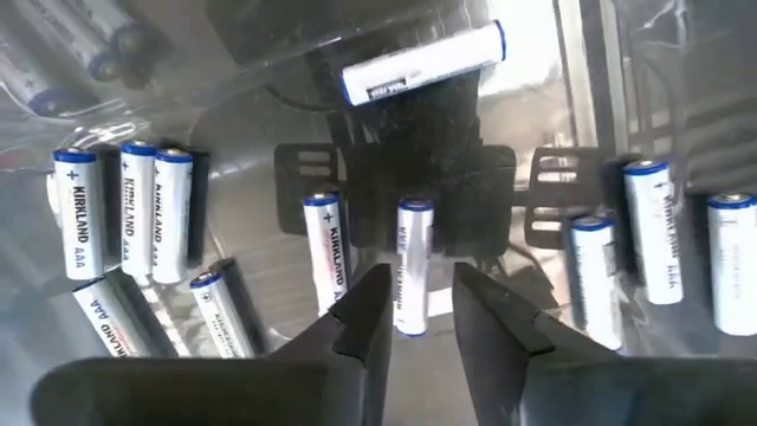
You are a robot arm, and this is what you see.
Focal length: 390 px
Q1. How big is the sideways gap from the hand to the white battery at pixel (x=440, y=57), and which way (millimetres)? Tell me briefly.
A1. For the white battery at pixel (x=440, y=57): 4mm to the right.

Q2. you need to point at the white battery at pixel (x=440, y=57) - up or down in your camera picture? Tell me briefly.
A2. Up.

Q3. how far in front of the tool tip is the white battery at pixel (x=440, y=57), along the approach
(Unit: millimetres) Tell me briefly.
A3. Around 8mm forward.

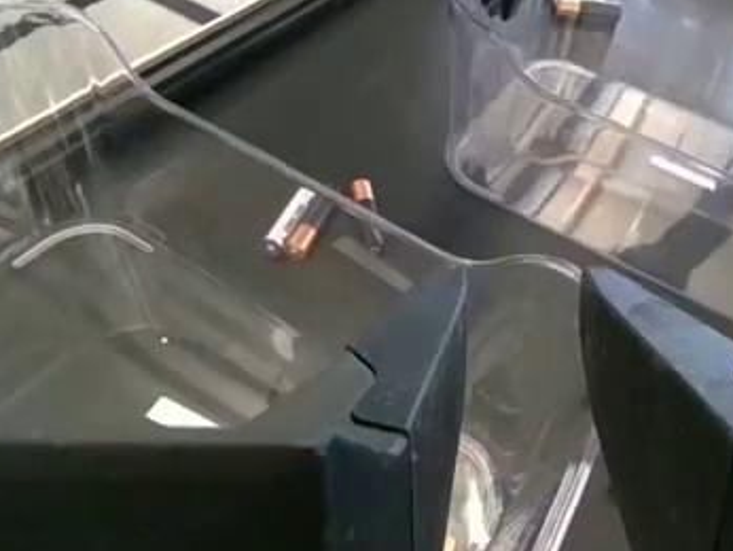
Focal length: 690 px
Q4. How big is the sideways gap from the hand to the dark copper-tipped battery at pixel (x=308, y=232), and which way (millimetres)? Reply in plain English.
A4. For the dark copper-tipped battery at pixel (x=308, y=232): 85mm to the left.

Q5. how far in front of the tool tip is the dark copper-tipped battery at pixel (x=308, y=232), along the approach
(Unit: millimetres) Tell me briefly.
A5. Around 208mm forward.

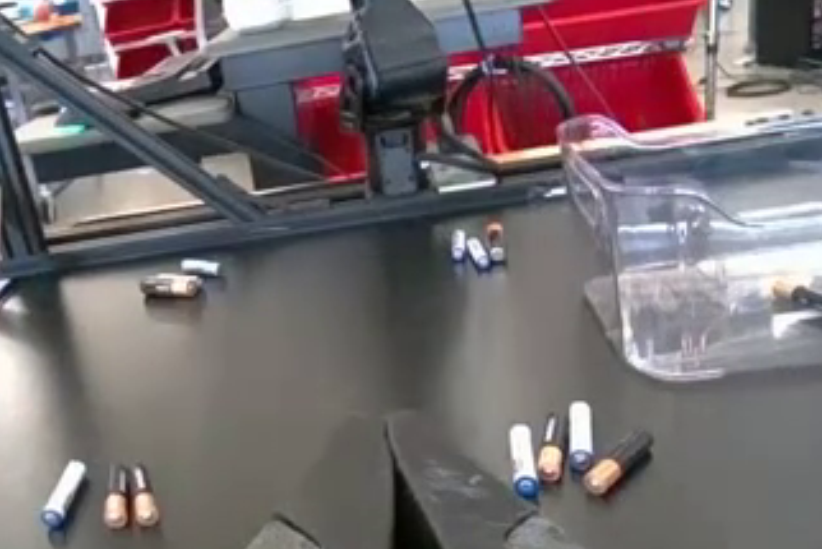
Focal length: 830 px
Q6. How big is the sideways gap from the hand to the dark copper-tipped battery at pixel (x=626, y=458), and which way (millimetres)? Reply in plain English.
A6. For the dark copper-tipped battery at pixel (x=626, y=458): 135mm to the right.

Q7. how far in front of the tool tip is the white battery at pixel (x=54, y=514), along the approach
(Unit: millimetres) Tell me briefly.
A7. Around 242mm forward.

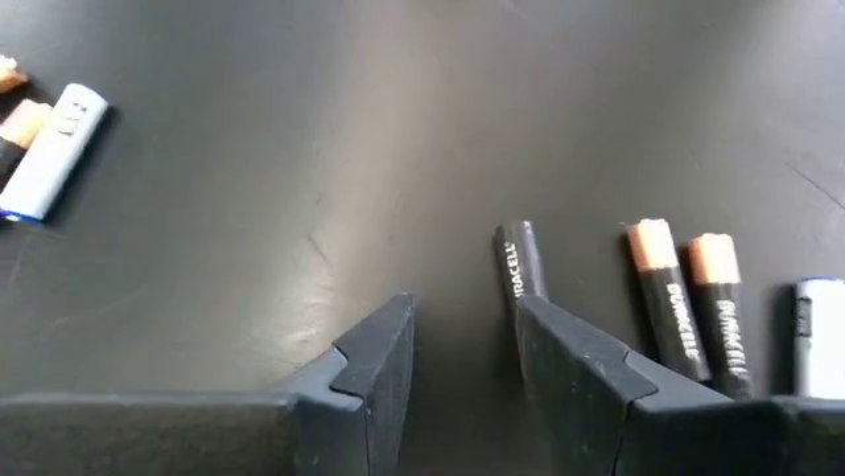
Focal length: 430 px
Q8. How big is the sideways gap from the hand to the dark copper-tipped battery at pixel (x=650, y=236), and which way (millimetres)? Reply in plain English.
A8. For the dark copper-tipped battery at pixel (x=650, y=236): 55mm to the right.

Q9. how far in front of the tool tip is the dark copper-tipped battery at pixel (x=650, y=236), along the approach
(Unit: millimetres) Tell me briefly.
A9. Around 21mm forward.

